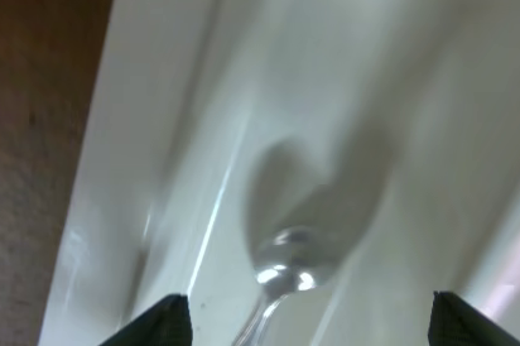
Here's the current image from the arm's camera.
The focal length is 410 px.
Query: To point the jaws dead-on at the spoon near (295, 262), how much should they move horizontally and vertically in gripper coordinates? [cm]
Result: You'd move 0.5 centimeters left and 2.0 centimeters down.
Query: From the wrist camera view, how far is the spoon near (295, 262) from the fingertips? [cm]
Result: Around 5.0 centimeters, I'd say.
